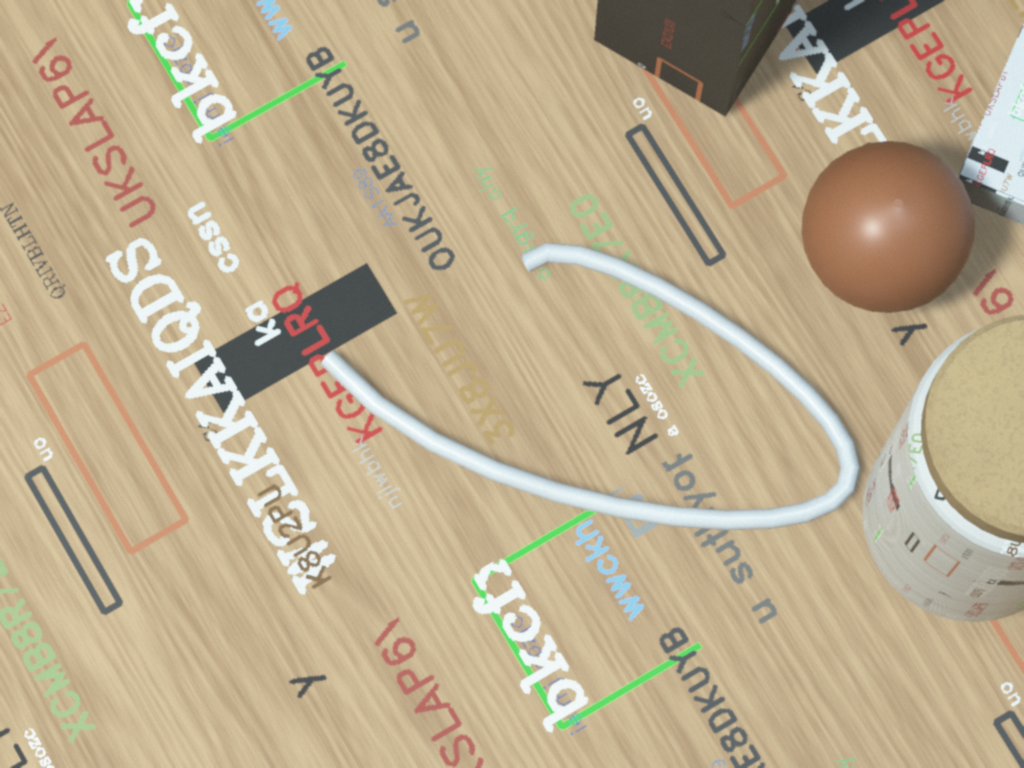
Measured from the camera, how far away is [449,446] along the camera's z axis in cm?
108.3

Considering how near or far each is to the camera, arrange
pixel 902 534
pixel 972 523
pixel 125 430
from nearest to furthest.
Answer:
1. pixel 972 523
2. pixel 902 534
3. pixel 125 430

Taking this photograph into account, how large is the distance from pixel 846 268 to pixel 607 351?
0.293 feet

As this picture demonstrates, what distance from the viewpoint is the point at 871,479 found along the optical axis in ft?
3.48

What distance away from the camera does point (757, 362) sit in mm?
1092

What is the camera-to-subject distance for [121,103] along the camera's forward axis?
3.662 ft

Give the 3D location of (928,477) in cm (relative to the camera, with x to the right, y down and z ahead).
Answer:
(12.2, 2.7, 95.4)

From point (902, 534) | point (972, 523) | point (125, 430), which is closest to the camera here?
point (972, 523)

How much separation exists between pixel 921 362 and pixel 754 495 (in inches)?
2.87

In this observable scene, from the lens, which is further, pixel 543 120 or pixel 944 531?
pixel 543 120

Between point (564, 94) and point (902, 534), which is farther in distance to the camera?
point (564, 94)

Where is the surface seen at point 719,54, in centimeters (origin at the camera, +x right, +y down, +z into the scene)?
(6.7, -10.7, 106.1)

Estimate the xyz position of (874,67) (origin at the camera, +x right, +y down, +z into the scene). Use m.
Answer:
(0.124, -0.108, 1.120)

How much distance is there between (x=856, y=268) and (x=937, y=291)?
30 millimetres

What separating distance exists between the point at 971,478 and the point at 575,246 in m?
0.21

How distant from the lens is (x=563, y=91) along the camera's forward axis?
1118mm

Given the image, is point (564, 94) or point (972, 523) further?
point (564, 94)

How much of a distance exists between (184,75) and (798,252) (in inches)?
8.59

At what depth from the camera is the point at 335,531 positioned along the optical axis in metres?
1.08

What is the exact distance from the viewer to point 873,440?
3.580 ft

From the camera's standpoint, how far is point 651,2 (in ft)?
3.46

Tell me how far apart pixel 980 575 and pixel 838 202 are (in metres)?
0.14

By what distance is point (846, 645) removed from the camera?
1076 millimetres
